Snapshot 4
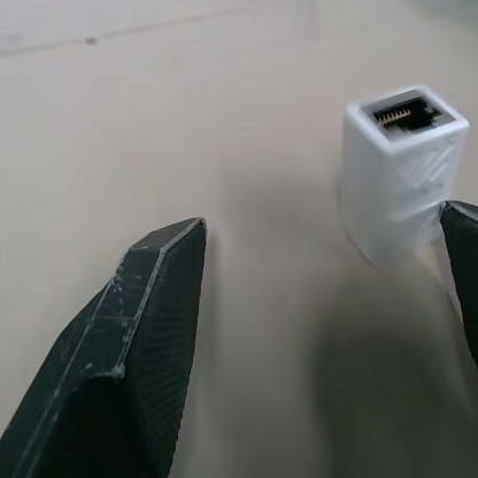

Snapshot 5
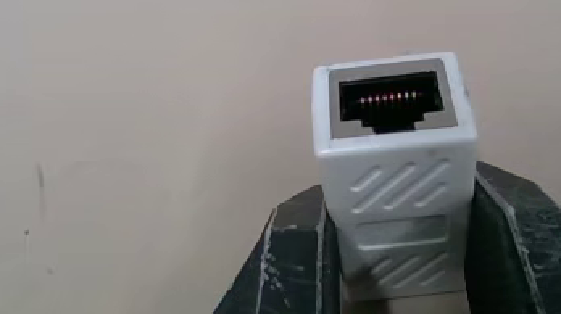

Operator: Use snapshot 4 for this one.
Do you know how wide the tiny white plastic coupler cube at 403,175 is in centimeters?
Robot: 2.4
